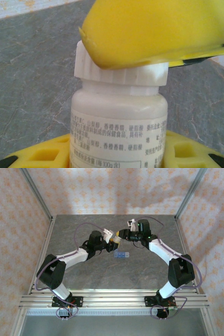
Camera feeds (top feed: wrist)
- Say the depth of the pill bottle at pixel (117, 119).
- 5.5cm.
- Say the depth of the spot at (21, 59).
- 32.9cm.
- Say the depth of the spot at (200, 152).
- 6.5cm.
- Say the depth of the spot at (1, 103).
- 25.7cm.
